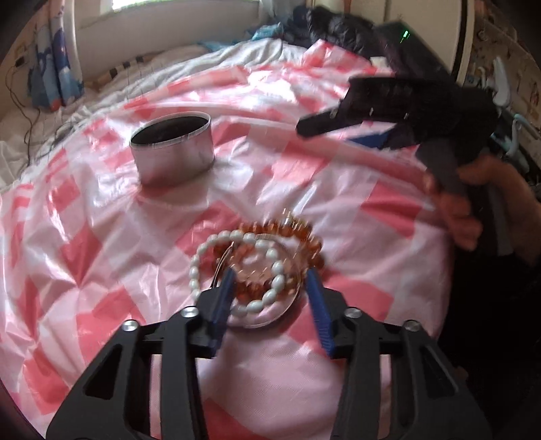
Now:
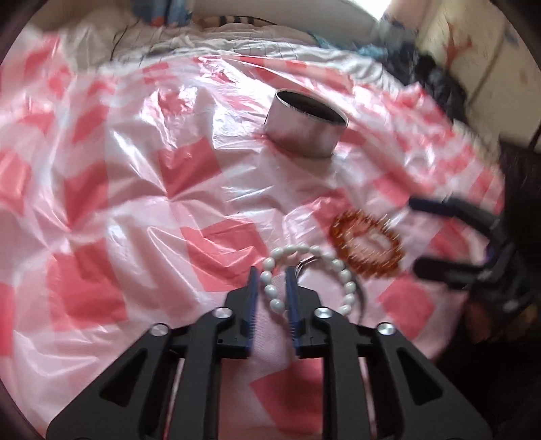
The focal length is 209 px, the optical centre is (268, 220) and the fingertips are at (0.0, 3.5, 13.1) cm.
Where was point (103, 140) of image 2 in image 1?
[24, 258]
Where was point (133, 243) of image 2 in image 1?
[54, 339]
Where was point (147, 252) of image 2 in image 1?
[62, 344]
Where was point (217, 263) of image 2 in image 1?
[100, 340]
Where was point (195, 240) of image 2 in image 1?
[87, 322]
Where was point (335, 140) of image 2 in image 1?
[204, 149]
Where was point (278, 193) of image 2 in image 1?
[148, 244]
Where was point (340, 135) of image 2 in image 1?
[214, 140]
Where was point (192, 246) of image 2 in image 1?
[84, 329]
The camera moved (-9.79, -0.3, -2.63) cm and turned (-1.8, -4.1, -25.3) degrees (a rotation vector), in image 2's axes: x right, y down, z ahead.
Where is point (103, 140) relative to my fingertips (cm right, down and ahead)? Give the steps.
In image 1: (24, 258)
Lens distortion: too large to triangulate
Depth ≈ 15.0 cm
Right of the camera ≈ -16.7 cm
Down from the camera ≈ -8.0 cm
Offset = (right, down, depth) − fingertips = (-16.7, -8.0, 15.0) − (0.0, 3.5, 13.1) = (-16.7, -11.5, 1.9) cm
Would the fingertips close on that exact spot? no
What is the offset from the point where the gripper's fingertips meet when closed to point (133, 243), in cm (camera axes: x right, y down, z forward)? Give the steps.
In image 1: (54, 339)
Lens distortion: too large to triangulate
Depth ≈ 11.2 cm
Right of the camera ≈ -8.6 cm
Down from the camera ≈ 1.5 cm
Offset = (right, down, depth) − fingertips = (-8.6, 1.5, 11.2) − (0.0, 3.5, 13.1) = (-8.6, -2.0, -1.9) cm
Would the fingertips close on that exact spot? no
